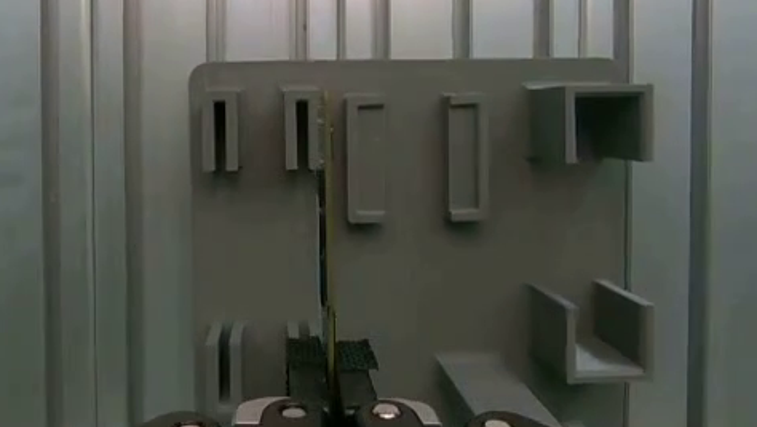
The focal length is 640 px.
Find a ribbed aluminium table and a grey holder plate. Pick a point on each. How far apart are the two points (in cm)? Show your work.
Ribbed aluminium table: at (19, 133), depth ≈ 30.4 cm
Grey holder plate: at (417, 291), depth ≈ 30.1 cm
Offset across the image ≈ 20.5 cm
Depth offset = 30.4 - 30.1 = 0.3 cm
Straight-line distance = √(offset across the image² + depth offset²) = √(20.5² + 0.3²) = 20.5 cm
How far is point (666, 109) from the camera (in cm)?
30.9
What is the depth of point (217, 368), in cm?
28.0
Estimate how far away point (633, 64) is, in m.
0.309
